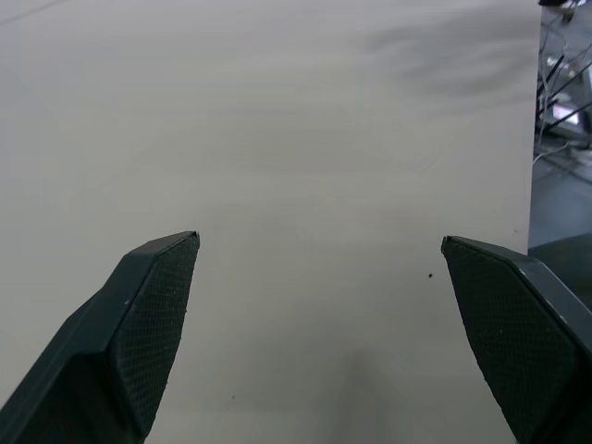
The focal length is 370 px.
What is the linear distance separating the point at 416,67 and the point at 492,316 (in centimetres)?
22.3

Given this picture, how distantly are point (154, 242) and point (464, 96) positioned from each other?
0.708 ft

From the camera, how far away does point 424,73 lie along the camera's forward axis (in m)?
0.248

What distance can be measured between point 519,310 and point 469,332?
22 mm

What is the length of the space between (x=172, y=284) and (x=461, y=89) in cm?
22.6

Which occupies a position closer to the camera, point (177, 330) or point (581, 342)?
point (581, 342)

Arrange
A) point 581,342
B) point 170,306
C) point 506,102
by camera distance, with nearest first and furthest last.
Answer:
1. point 581,342
2. point 170,306
3. point 506,102

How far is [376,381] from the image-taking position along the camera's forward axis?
0.331 feet

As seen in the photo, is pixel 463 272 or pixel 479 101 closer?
pixel 463 272

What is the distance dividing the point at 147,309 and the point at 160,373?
0.051ft

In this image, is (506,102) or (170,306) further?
(506,102)

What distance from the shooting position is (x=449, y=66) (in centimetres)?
25.5

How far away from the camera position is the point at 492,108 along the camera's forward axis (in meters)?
0.218

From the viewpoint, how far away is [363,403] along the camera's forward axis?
0.098m

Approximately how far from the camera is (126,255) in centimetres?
7.5

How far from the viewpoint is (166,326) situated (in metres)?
0.076

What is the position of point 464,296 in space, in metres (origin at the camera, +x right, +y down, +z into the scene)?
(0.042, 0.018, 0.091)

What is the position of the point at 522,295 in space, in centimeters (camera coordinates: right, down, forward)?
(4.3, 1.4, 6.8)

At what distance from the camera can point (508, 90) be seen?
0.764ft

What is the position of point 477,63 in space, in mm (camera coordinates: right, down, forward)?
(129, -114, 256)

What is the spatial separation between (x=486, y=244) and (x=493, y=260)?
0.013 metres

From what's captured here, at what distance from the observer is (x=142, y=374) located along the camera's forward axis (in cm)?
6.5

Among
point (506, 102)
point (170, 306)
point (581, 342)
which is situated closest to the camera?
point (581, 342)
